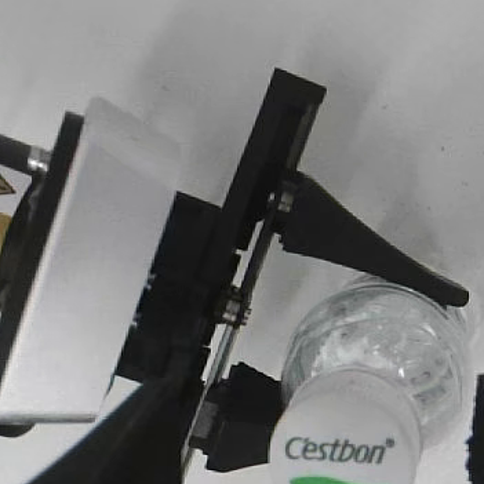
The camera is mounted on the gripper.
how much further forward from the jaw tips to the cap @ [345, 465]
0.9 centimeters.
